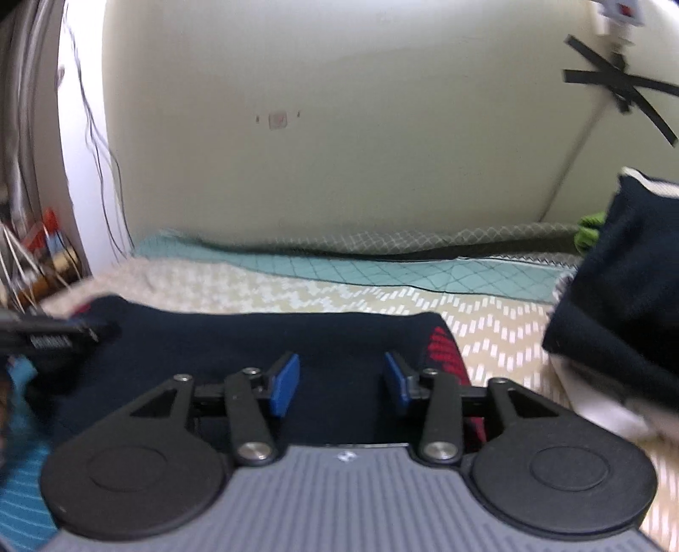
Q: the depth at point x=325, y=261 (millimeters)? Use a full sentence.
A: Along the camera's viewing axis, point x=325, y=261 is 461 mm out.
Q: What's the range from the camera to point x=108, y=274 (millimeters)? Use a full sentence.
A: The depth of point x=108, y=274 is 554 mm.
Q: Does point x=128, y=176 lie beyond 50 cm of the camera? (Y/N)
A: Y
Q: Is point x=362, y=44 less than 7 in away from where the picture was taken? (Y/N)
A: N
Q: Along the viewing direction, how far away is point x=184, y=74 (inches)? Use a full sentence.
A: Point x=184, y=74 appears at a camera distance of 18.6 in.
